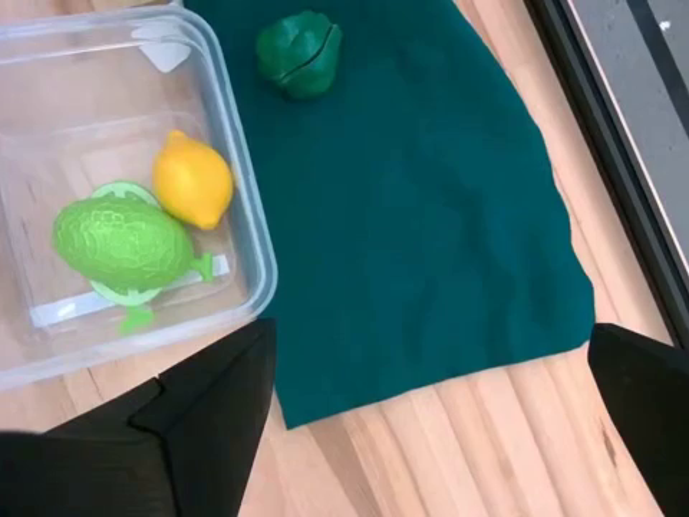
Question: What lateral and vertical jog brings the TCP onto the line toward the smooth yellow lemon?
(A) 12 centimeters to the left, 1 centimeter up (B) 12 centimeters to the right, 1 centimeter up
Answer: (A) 12 centimeters to the left, 1 centimeter up

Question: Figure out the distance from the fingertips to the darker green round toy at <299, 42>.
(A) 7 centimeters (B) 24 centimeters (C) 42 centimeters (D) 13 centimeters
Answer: (B) 24 centimeters

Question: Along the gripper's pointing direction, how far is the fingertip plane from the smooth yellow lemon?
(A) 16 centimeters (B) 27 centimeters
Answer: (A) 16 centimeters

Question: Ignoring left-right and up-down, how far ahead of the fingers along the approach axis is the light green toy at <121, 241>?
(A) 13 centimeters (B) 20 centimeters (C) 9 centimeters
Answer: (A) 13 centimeters

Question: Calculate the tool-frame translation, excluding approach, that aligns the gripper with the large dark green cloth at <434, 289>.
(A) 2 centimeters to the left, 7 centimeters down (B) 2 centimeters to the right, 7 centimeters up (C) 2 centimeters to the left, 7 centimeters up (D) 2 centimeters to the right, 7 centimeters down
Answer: (D) 2 centimeters to the right, 7 centimeters down

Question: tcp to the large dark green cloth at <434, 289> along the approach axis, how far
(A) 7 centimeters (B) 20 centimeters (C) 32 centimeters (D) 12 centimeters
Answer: (B) 20 centimeters

